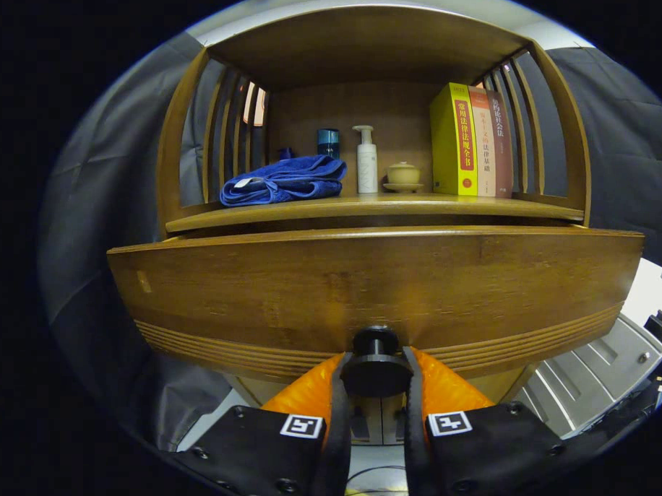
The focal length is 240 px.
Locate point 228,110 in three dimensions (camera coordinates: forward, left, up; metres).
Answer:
(0.374, 0.233, 0.322)

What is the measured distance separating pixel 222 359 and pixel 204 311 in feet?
0.175

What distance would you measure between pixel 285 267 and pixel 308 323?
0.042m

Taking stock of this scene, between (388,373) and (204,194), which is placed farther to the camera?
(204,194)

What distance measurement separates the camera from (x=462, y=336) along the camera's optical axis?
124 mm

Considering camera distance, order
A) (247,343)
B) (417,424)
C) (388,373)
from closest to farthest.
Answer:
(417,424), (388,373), (247,343)

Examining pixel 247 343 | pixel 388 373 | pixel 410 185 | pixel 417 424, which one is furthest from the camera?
pixel 410 185

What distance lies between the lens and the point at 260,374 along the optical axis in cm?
15.8

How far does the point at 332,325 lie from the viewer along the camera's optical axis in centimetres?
13.6

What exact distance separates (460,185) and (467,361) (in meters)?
0.373

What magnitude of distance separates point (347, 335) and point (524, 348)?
0.136 metres

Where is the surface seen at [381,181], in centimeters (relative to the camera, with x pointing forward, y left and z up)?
(57.6, -12.4, 19.7)

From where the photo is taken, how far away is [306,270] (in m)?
0.129

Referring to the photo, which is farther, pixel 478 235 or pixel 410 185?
pixel 410 185

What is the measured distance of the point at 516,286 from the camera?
0.361 feet

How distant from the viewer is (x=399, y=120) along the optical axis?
52.4 cm

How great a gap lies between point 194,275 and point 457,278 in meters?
0.169

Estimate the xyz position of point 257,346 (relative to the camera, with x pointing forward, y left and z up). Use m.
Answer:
(0.152, 0.056, -0.079)

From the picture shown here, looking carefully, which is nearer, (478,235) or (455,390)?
(455,390)

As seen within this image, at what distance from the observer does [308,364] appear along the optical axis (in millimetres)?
146

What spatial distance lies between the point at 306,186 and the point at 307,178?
0.047ft

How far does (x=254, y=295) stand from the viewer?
0.140 meters

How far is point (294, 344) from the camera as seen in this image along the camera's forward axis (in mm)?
145
